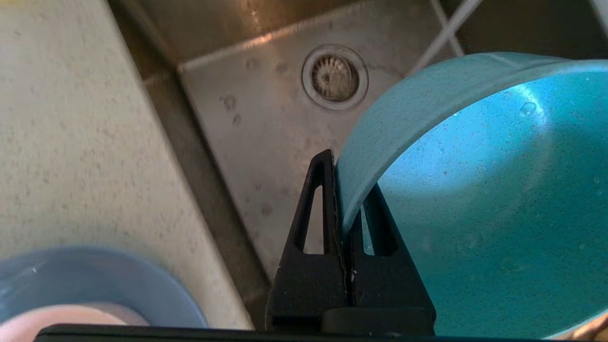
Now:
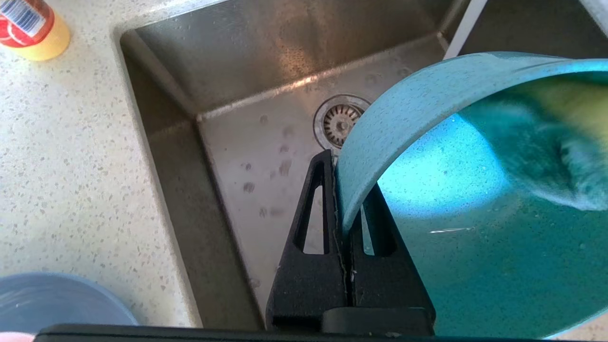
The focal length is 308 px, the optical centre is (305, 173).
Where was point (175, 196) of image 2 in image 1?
[184, 158]
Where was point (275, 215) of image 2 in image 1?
[266, 169]
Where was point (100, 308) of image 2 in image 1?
[134, 274]
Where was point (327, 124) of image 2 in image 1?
[314, 75]
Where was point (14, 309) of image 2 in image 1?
[43, 283]
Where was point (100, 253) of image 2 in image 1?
[121, 222]
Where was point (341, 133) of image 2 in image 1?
[328, 84]
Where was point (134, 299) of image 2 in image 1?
[164, 263]
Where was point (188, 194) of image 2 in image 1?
[190, 153]
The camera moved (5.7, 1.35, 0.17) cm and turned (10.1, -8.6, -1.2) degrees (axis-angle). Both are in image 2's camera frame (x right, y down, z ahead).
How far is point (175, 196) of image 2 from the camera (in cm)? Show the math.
In image 1: (184, 158)
Lens distortion: small
With the camera's turn undone = (184, 158) rotated by (-10.1, 8.6, 1.2) degrees = (234, 210)
Disparity in x = 234 - 175 = 59 px
Pixels from centre = 234 - 305 = -71 px
Depth = (focal length * move right - pixels from centre * move ahead) / disparity = (308 * 5.7 - (-71) * 0.17) / 59 = (1755.6 - (-12.07)) / 59 = 1767.67 / 59 = 30.0 cm
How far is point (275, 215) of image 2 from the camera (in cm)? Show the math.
In image 1: (266, 169)
Lens distortion: small
With the camera's turn undone = (266, 169) rotated by (-10.1, 8.6, 1.2) degrees = (312, 223)
Disparity in x = 312 - 275 = 37 px
Pixels from centre = 312 - 305 = 7 px
Depth = (focal length * move right - pixels from centre * move ahead) / disparity = (308 * 5.7 - 7 * 0.17) / 37 = (1755.6 - 1.19) / 37 = 1754.41 / 37 = 47.4 cm
